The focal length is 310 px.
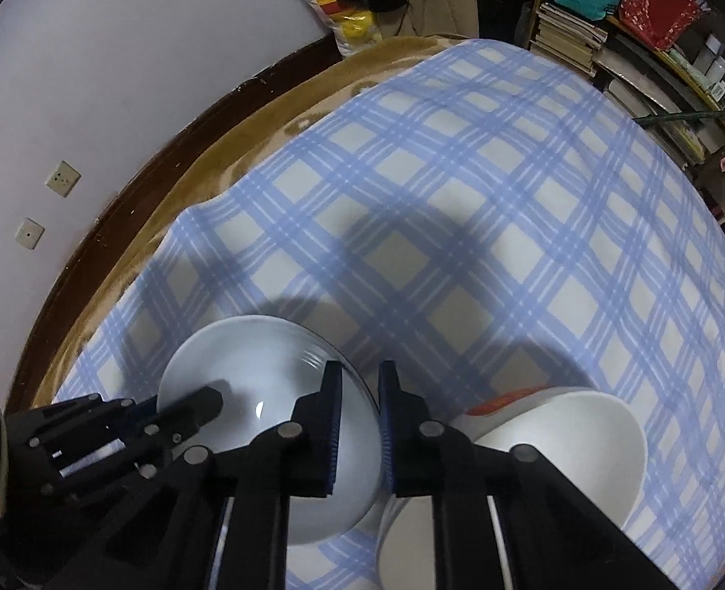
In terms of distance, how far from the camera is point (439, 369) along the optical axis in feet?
0.527

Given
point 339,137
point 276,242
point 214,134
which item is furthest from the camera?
point 214,134

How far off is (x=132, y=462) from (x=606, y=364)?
250 mm

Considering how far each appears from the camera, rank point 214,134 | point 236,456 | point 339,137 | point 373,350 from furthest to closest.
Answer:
1. point 214,134
2. point 339,137
3. point 373,350
4. point 236,456

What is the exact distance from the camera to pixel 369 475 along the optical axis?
11.2cm

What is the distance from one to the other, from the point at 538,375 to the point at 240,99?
1046 mm

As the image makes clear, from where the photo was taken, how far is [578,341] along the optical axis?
0.152 meters

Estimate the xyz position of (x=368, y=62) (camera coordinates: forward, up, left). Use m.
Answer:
(0.305, 0.290, -0.009)

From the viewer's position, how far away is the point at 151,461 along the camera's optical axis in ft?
0.290

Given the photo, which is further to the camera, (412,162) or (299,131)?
(299,131)

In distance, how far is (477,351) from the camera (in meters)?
0.160

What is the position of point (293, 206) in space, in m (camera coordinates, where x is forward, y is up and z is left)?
(0.206, 0.062, 0.048)

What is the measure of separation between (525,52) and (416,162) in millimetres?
275

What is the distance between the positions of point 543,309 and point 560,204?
0.263ft

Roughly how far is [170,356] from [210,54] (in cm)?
89.0

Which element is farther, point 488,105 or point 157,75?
point 157,75

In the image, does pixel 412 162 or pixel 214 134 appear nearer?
pixel 412 162

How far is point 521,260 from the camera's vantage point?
16.9 centimetres

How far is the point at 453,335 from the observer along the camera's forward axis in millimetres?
164

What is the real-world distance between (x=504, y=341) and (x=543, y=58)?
1.196ft

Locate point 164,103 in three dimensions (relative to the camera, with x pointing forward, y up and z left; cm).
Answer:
(62.1, 55.0, 57.1)

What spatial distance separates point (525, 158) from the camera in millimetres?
189

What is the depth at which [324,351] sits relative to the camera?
13.5 centimetres
